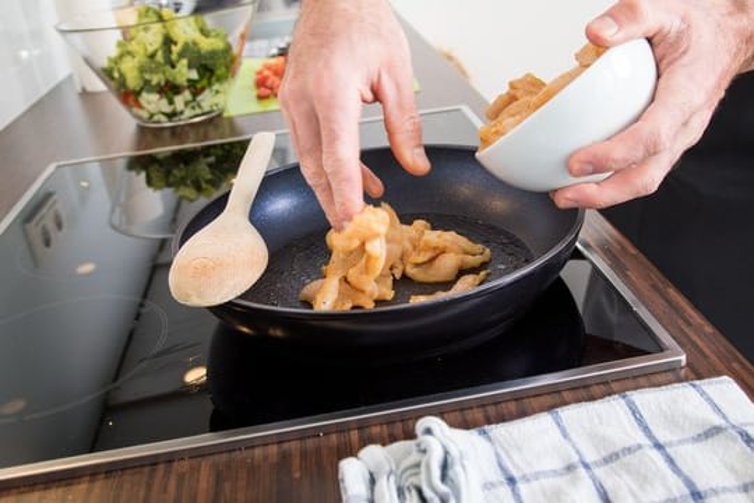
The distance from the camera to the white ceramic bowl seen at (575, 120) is 26.6 inches.
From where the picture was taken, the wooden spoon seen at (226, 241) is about 30.9 inches away.
